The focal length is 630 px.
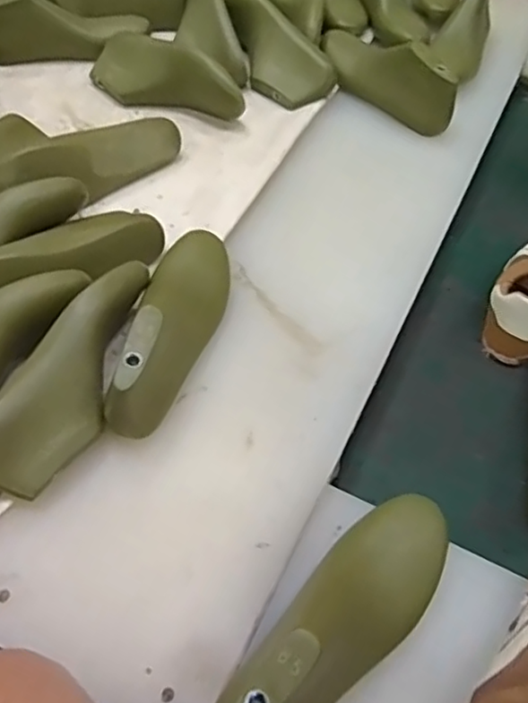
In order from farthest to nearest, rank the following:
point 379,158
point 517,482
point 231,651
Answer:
point 379,158, point 517,482, point 231,651

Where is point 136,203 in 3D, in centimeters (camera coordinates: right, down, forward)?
(-16.0, -18.6, 78.8)

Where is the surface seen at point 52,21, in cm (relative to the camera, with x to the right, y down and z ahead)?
(-31.6, -49.3, 93.9)

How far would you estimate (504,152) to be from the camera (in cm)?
95.5

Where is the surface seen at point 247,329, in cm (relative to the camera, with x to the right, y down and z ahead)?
(-1.8, -2.4, 67.7)

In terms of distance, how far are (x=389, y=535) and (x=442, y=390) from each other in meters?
0.251

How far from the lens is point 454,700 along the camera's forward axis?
0.475 m

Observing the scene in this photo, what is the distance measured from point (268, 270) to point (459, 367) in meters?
0.246

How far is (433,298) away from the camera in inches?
30.82

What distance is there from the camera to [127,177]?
79.9 centimetres

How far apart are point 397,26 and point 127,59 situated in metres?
0.441

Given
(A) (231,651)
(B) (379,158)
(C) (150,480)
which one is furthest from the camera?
(B) (379,158)

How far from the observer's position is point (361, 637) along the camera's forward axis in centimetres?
46.1

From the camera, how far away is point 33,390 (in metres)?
0.552

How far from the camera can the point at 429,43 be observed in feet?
3.345

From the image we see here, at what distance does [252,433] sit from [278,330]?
136 mm

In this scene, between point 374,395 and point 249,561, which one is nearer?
point 249,561

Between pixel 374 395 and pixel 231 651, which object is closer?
pixel 231 651

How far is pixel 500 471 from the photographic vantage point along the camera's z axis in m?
0.643

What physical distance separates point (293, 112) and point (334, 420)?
1.659 ft

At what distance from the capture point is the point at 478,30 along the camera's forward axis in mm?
987

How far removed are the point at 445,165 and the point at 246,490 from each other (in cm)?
56.3
